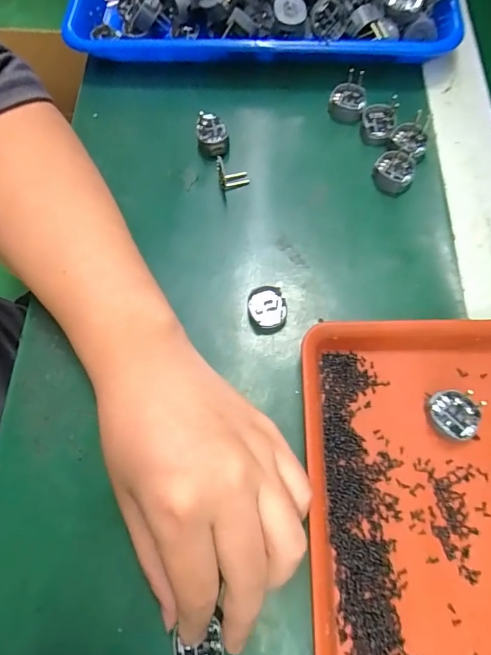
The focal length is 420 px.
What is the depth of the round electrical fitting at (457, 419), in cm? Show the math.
Edge pixels: (426, 413), (481, 413)
Real size: about 3.2 cm
Size in pixels = 481 - 426 = 55 px
Distance from the camera = focal length * real size / size in pixels = 420 * 3.2 / 55 = 24.4 cm
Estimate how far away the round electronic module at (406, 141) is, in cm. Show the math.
Edge pixels: (417, 123), (417, 160)
Real size: about 2.8 cm
Size in pixels = 160 - 123 = 37 px
Distance from the camera = focal length * real size / size in pixels = 420 * 2.8 / 37 = 31.8 cm
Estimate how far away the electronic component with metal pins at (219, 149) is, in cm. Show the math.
Edge pixels: (199, 111), (235, 189)
Real size: about 6.7 cm
Size in pixels = sqrt((235 - 199)^2 + (189 - 111)^2) = 86 px
Distance from the camera = focal length * real size / size in pixels = 420 * 6.7 / 86 = 32.7 cm
